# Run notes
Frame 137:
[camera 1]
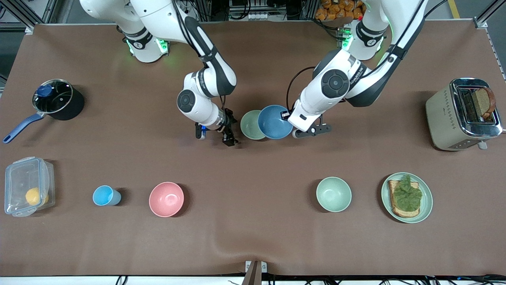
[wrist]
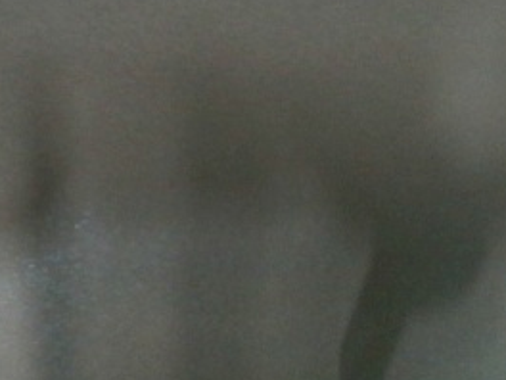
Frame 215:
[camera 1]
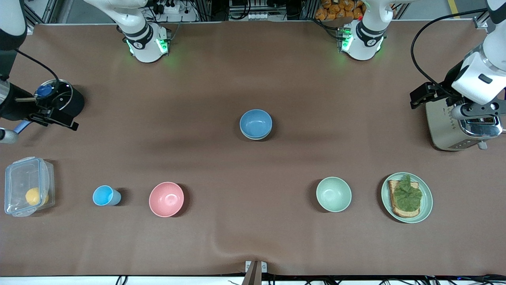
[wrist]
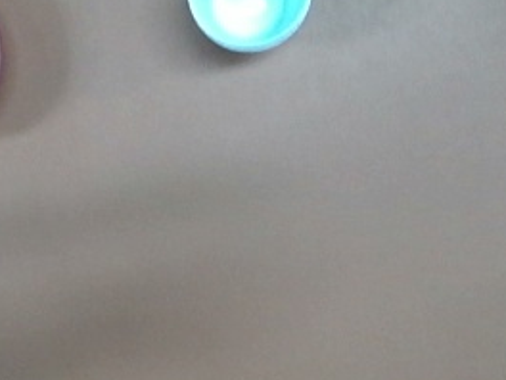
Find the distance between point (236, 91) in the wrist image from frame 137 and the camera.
13.3 centimetres

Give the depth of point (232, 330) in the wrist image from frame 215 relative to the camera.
57.0 centimetres

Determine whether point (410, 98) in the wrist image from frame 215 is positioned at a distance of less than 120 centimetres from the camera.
yes

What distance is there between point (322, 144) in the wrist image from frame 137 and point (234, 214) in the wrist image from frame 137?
2.1 centimetres

